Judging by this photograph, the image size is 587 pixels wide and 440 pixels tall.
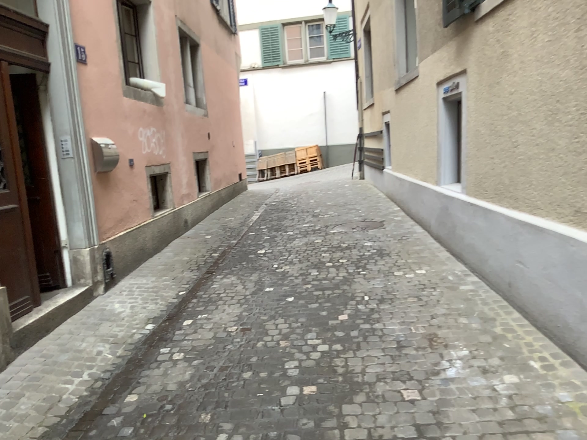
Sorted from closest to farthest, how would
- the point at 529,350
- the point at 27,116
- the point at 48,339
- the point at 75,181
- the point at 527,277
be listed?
1. the point at 529,350
2. the point at 527,277
3. the point at 48,339
4. the point at 27,116
5. the point at 75,181

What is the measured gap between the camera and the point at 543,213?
3072mm

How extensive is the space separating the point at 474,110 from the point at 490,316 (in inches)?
72.5

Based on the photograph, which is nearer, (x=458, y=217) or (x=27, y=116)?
(x=27, y=116)

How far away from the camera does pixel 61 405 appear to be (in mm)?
2799

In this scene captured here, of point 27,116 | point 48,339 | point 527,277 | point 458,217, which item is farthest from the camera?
point 458,217

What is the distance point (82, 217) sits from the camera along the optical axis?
4.47 meters

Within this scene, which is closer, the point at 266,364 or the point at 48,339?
the point at 266,364

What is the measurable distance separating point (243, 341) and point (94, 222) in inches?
78.3

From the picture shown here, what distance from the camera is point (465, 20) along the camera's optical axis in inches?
169

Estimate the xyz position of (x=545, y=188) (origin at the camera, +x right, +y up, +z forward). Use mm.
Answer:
(1593, 200, 3008)

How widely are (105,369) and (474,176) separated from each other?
3399mm

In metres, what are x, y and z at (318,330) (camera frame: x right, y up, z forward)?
(0.22, -0.81, 3.58)

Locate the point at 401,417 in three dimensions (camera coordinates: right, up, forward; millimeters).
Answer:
(567, -990, 2441)

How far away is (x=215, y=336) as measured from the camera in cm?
364

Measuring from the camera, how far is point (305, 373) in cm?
297

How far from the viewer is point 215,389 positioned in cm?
289

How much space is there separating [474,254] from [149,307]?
297 cm

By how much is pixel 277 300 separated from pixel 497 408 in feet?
7.23

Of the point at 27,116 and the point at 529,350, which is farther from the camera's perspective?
the point at 27,116

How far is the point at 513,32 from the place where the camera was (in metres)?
3.40

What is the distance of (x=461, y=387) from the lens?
2662 mm

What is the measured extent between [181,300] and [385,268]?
204 centimetres
